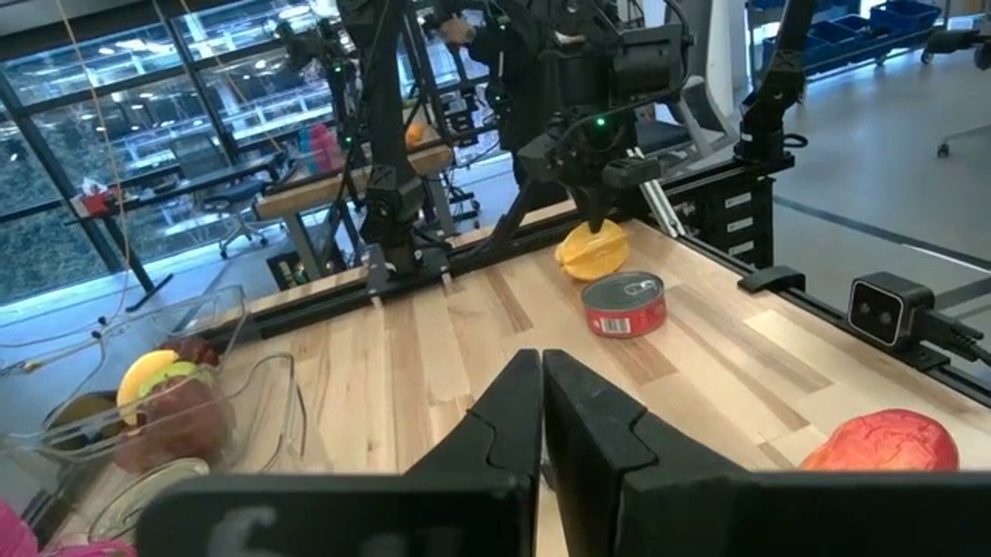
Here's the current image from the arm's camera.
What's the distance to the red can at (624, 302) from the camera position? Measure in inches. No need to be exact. Roughly 20 inches
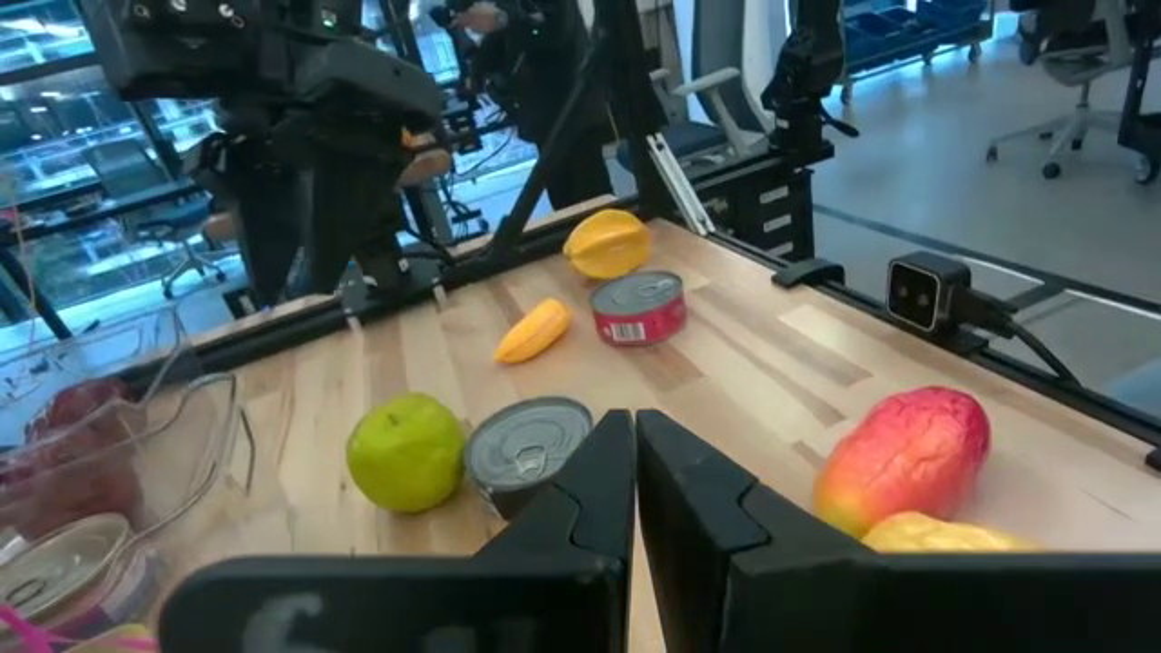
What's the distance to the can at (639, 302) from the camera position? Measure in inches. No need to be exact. Roughly 20 inches
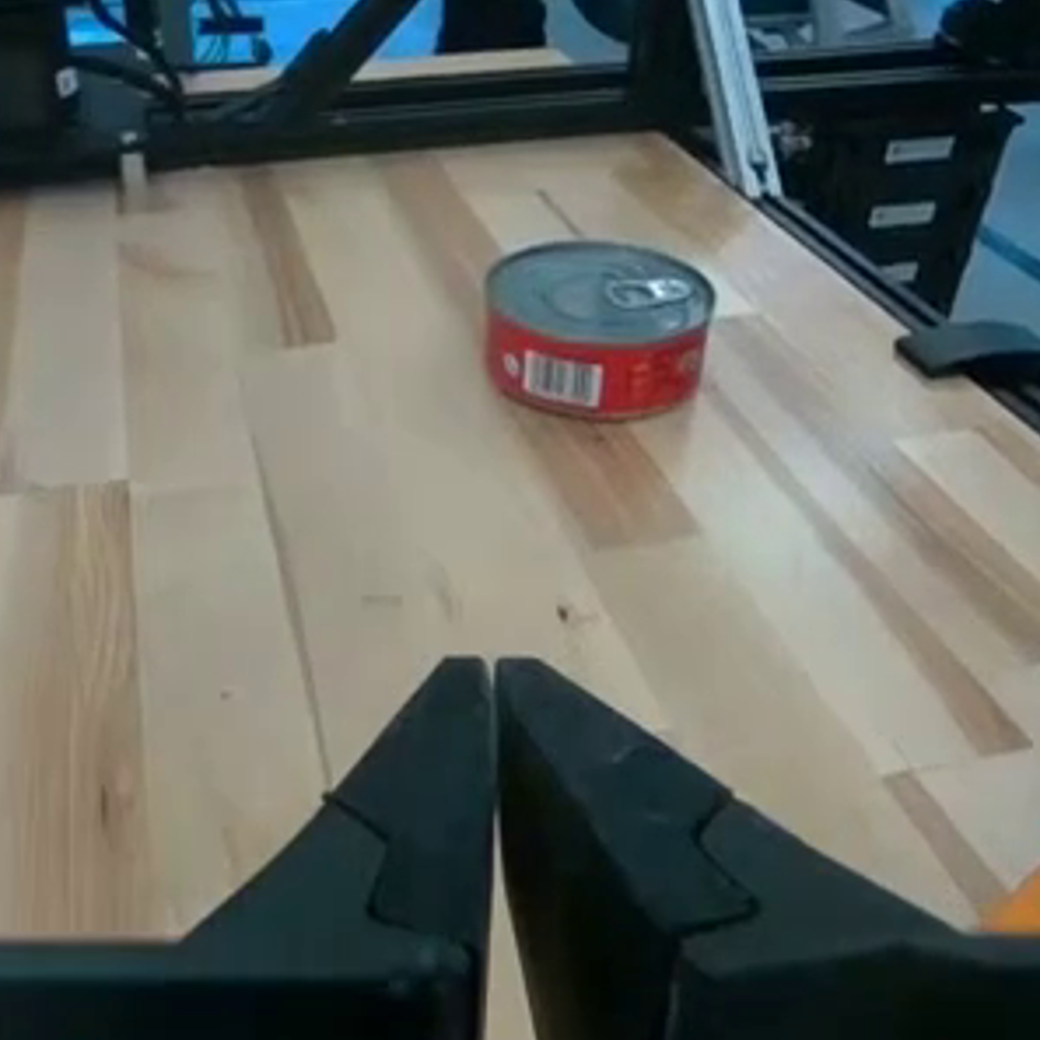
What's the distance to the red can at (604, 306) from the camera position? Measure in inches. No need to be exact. Roughly 16 inches
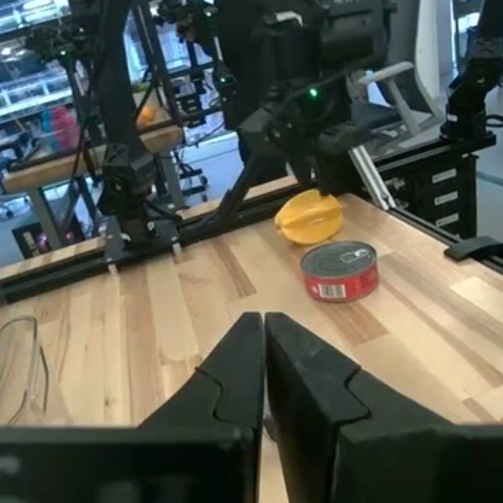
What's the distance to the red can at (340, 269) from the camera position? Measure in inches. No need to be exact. Roughly 20 inches
